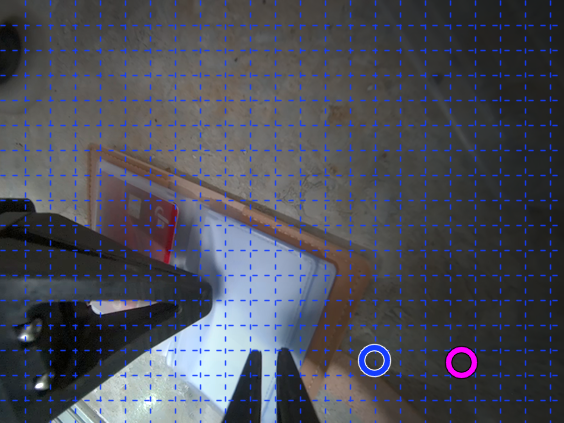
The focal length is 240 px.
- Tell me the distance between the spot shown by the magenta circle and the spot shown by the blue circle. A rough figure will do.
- 30 mm.
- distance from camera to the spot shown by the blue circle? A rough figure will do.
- 99 mm.
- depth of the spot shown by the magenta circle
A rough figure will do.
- 89 mm.
